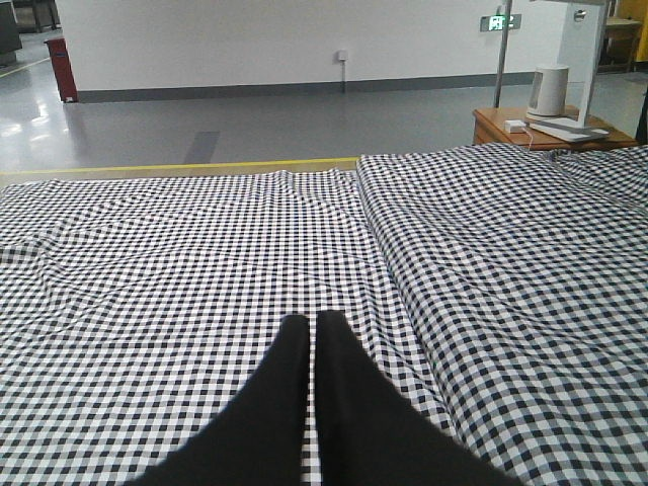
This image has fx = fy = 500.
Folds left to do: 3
Check: the spot at pixel x=67, y=150 nearer than 6 m to camera? Yes or no?
Yes.

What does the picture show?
A robot gripper over a large surface covered in black and white checked fabric, in a room with a grey floor and white wall.

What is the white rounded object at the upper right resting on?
A brown wooden surface

In three-dimensional space, how far apart are the point at pixel x=204, y=254 and the spot at pixel x=501, y=400 in meters?
~0.67 m.

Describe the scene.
A wide surface covered in black and white checked fabric fills most of the view, with dark gripper fingers at the bottom centre. Behind it are a grey floor and a white wall. At the upper right, a white rounded object sits on a brown wooden surface near a pole, and a dark red upright object stands at the upper left.

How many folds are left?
3 folds

